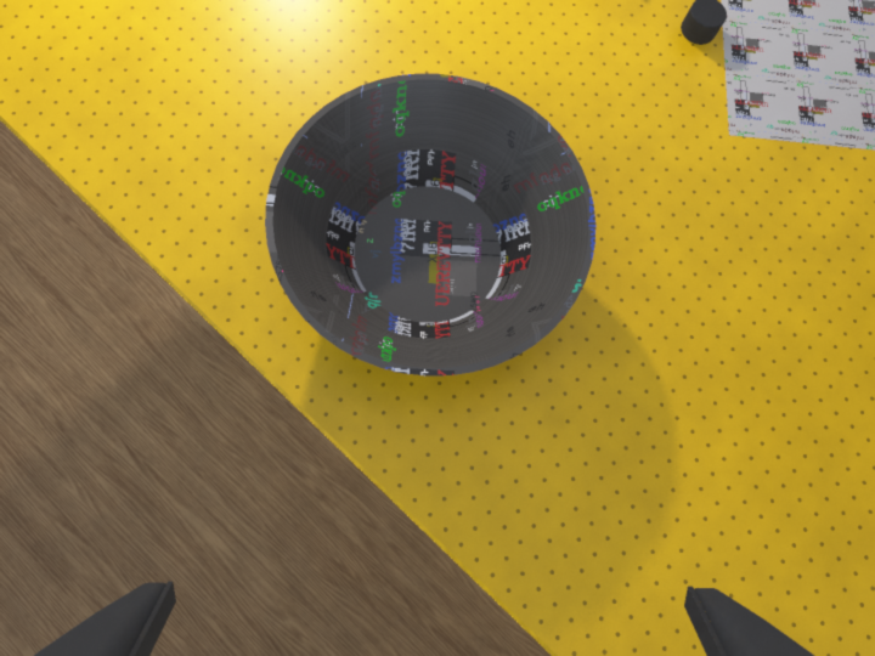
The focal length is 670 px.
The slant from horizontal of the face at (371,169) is 52 deg.
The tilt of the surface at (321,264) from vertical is 38 deg.
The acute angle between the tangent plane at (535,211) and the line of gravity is 38 deg.
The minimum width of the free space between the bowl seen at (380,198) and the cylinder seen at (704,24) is 20 centimetres.
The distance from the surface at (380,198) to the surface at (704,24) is 31 centimetres.
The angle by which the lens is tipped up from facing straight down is 17 deg.
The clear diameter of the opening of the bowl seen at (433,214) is 21 centimetres.
